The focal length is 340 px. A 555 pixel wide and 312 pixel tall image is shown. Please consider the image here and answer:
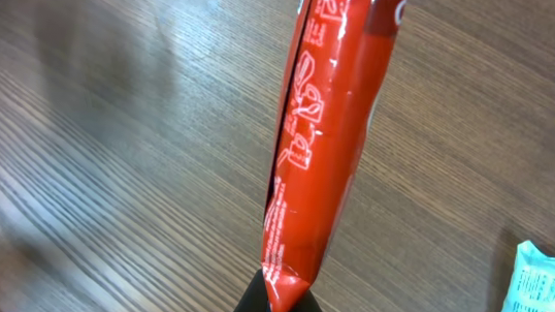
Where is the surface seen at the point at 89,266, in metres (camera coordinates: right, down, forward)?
(-0.194, 0.114, 0.342)

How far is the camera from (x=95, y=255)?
1.120 feet

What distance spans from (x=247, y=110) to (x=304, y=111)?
26.9 centimetres

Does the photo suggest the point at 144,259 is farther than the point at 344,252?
Yes

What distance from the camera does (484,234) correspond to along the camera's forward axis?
28.5cm

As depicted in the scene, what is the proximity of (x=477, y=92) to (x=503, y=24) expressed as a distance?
0.216 feet

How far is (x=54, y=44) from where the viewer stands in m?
0.37

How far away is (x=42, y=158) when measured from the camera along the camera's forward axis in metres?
0.36

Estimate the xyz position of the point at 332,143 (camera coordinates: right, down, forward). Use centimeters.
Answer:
(1.0, -0.2, 6.3)

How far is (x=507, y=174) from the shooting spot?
28.6 cm

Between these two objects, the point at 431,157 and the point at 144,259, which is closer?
the point at 431,157

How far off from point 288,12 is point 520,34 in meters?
0.21

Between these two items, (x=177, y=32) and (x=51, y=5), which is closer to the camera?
(x=177, y=32)

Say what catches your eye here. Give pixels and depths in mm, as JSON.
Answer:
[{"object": "glossy red packet", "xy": [328, 131], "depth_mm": 63}]

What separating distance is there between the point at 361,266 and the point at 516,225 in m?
0.14

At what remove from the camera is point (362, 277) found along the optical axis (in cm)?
29.8

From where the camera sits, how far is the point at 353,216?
30.3cm

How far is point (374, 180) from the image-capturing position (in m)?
0.30
